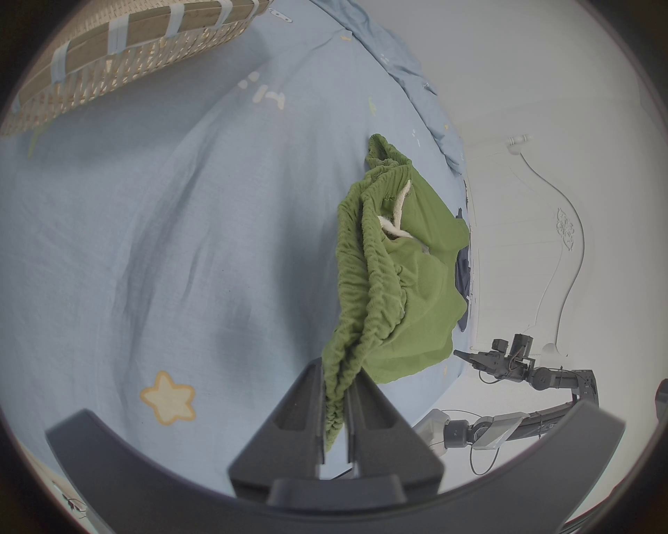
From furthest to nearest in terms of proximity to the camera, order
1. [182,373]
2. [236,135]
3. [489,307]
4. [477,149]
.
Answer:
[477,149] > [489,307] > [236,135] > [182,373]

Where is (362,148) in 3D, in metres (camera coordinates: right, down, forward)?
(0.037, -0.157, 0.209)

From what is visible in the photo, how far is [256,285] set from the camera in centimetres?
11.7

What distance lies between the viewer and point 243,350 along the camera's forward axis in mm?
106

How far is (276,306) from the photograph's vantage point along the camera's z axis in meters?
0.12

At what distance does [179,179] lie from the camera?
82 mm

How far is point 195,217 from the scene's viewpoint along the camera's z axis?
0.09 meters

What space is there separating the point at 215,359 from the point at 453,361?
70.6 cm

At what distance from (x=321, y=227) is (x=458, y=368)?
2.686ft

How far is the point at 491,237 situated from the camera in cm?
78.0

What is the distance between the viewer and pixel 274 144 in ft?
0.41

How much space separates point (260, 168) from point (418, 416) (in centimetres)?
51.6

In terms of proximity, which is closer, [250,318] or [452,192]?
[250,318]

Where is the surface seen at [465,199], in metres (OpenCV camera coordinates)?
(0.762, -0.396, 0.864)

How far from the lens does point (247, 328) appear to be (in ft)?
0.36

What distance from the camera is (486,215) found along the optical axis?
826mm

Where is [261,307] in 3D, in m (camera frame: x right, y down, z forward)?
(-0.050, 0.027, 0.118)

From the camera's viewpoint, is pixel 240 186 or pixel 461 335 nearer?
pixel 240 186

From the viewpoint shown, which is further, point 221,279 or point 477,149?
point 477,149

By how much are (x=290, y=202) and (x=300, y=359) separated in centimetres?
12.7

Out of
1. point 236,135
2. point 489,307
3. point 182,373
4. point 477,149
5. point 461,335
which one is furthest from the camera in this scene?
point 477,149

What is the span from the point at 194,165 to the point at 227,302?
0.298 ft
